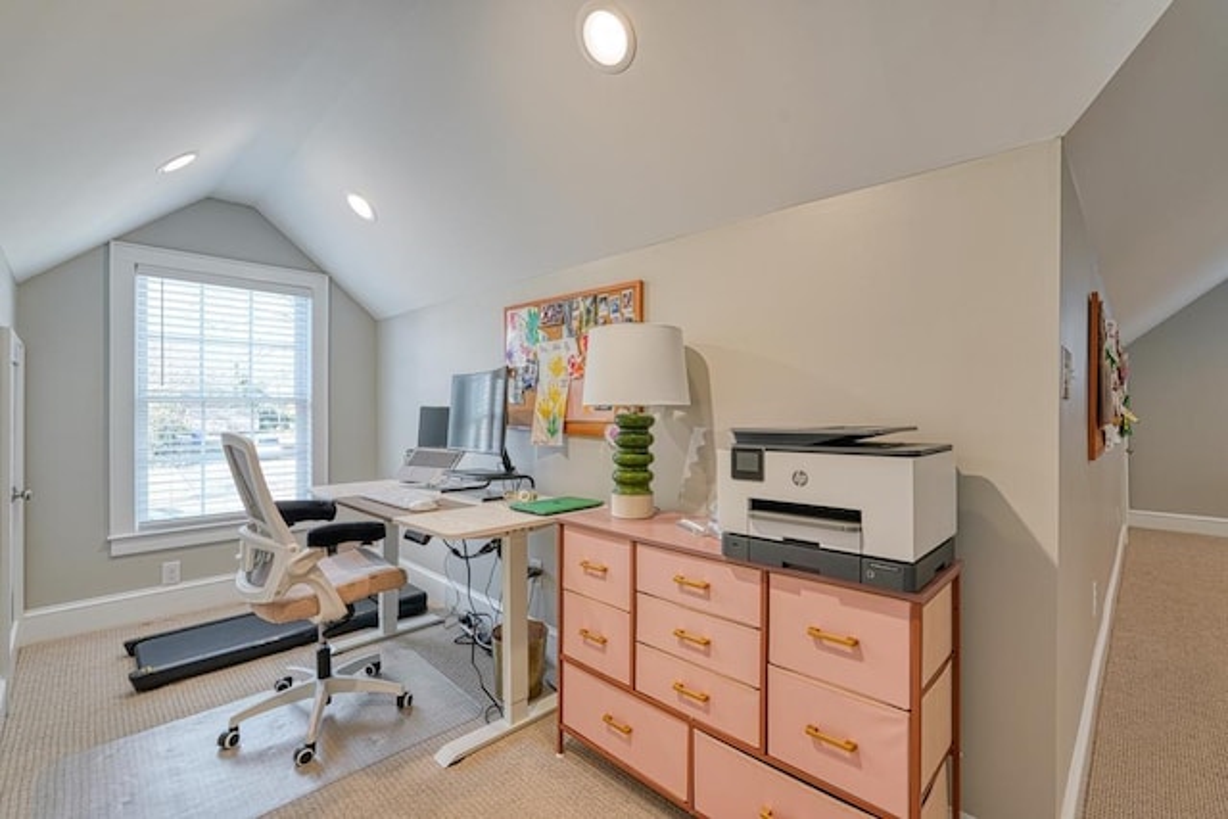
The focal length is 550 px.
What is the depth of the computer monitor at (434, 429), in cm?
326.8
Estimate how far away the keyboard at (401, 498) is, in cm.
266.3
